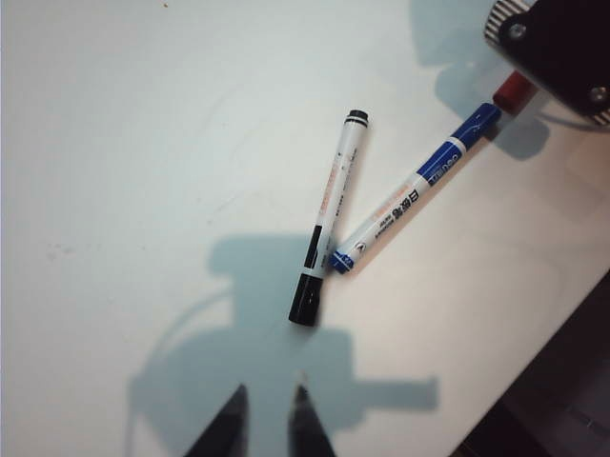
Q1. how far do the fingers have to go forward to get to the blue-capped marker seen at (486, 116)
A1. 21.4 cm

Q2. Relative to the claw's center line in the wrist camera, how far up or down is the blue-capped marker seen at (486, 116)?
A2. 0.8 cm up

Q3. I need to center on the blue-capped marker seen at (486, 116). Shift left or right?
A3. Right

